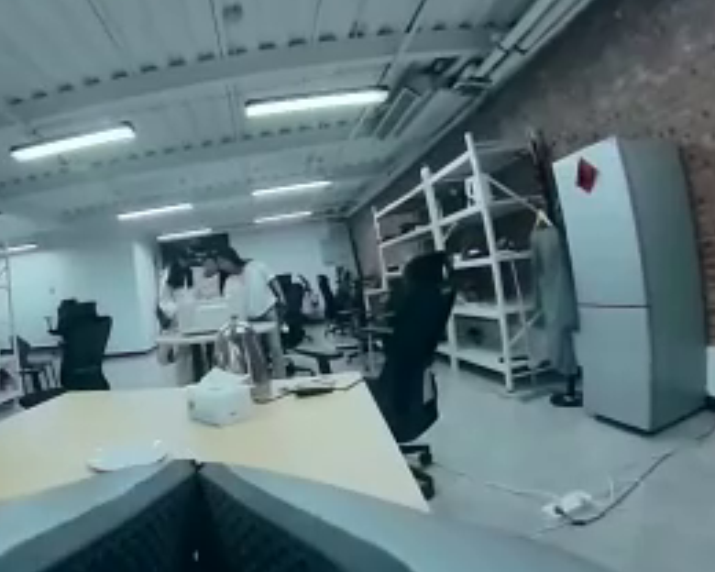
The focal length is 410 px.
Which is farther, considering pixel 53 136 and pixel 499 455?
pixel 53 136

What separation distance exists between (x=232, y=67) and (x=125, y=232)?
2.870 meters

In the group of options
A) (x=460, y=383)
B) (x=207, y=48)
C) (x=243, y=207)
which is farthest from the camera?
(x=243, y=207)

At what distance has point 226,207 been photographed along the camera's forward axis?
4893mm

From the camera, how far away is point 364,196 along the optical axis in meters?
5.585

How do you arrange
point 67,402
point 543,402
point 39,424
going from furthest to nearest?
point 543,402, point 67,402, point 39,424

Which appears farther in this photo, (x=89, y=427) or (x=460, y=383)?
(x=460, y=383)

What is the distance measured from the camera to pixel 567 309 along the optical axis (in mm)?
2801

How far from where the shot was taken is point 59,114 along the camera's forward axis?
249.5 cm

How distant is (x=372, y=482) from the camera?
0.577 meters

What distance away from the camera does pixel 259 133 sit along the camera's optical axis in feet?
14.706

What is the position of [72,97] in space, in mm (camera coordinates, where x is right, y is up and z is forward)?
(-2127, 1516, 2527)

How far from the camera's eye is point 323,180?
5059 millimetres

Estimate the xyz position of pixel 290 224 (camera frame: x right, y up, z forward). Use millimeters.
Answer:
(-855, 814, 5420)

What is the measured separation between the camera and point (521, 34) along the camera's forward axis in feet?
9.102

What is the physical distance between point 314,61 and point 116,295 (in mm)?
3652

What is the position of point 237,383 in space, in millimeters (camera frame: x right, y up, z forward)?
(-258, -224, 900)

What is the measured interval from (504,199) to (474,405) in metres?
1.620

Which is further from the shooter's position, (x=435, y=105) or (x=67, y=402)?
(x=435, y=105)

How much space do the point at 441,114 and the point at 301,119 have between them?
1.537 meters

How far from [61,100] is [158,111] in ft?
3.183

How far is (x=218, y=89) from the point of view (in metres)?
3.288

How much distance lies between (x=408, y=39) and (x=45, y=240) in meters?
4.884
